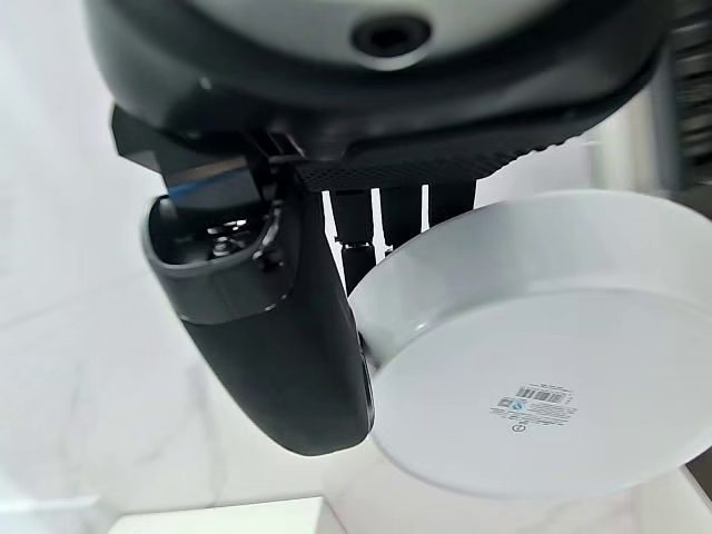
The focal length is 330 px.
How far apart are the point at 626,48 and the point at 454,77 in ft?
0.081

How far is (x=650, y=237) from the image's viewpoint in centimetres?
10.0

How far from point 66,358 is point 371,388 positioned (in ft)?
2.232

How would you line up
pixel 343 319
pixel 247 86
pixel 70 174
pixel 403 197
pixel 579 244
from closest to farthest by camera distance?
pixel 247 86
pixel 343 319
pixel 579 244
pixel 403 197
pixel 70 174

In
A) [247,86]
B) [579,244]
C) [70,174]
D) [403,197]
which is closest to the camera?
[247,86]

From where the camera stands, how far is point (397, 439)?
5.77 inches

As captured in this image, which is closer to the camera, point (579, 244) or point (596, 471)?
point (579, 244)

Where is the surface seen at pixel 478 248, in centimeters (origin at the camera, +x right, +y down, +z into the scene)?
(4.0, -0.9, 10.9)

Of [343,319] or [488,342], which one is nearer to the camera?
[343,319]

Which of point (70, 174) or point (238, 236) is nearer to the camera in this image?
point (238, 236)

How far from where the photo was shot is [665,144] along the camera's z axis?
307 millimetres

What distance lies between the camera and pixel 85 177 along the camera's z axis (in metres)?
0.445

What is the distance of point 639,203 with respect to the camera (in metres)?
0.103

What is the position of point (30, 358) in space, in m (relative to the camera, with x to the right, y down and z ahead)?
(-0.563, 0.143, 0.567)

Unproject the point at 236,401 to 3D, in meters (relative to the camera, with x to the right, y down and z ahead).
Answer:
(-0.025, 0.026, 0.070)

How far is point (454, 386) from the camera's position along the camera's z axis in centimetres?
12.6

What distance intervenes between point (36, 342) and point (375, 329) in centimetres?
70.3

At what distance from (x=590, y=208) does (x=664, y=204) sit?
23 mm

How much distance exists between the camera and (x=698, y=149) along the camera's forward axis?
30.0 cm

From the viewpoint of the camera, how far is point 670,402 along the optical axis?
12.2cm

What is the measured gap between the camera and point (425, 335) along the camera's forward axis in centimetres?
11.1

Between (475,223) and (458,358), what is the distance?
4.8cm

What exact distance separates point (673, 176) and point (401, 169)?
1.283 feet
